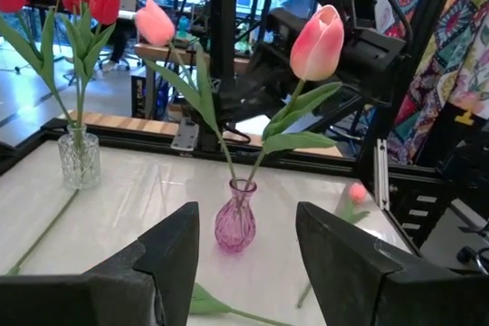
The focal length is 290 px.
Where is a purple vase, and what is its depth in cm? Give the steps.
Pixel: (234, 226)
Edge pixels: (234, 253), (236, 179)
Apparent span = sqrt((236 - 234)^2 + (253 - 179)^2) = 74 px
Actual span ≈ 10.5 cm
Depth = focal length * actual span / apparent span = 290 * 10.5 / 74 = 41.1 cm
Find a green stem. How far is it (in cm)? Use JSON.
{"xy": [15, 267], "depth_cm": 35.7}
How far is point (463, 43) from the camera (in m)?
2.128
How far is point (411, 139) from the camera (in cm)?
253.9
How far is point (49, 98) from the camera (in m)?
3.057
